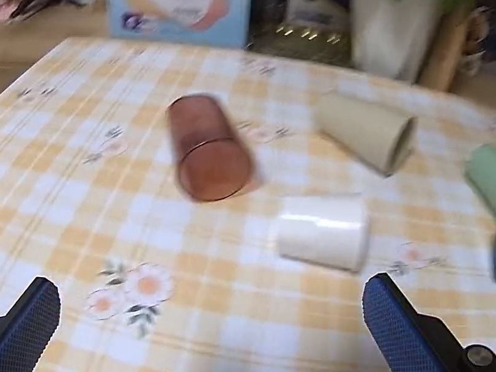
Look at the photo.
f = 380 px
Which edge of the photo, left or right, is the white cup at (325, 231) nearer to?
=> right
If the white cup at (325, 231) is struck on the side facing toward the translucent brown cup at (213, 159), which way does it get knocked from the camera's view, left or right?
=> right
